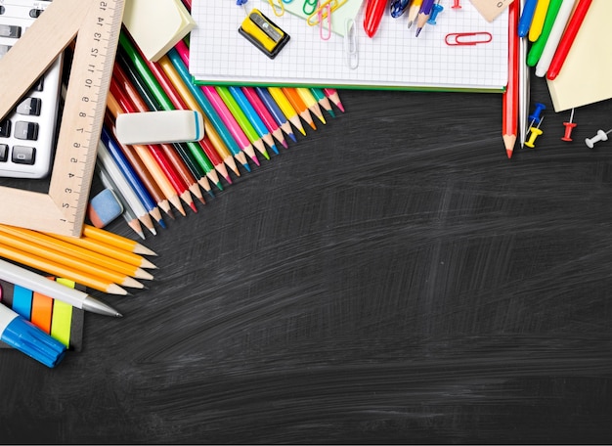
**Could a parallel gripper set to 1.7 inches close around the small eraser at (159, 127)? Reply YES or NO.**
YES

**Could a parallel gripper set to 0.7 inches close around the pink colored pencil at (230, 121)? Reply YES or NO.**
YES

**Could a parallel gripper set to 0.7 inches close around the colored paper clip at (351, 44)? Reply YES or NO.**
YES

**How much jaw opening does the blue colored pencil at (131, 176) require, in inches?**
0.3 inches

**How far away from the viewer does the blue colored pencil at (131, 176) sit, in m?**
0.596 metres

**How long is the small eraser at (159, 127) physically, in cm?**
5.6 centimetres

